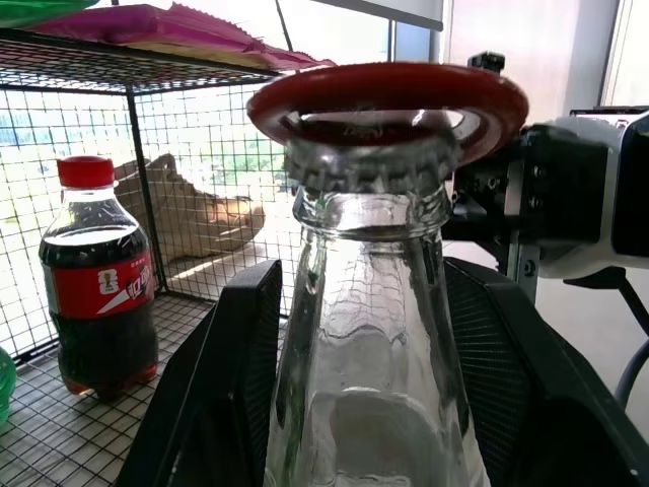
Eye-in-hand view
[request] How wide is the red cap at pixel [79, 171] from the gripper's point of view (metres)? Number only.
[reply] 0.019
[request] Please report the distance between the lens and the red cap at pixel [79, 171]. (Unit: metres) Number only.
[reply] 0.222
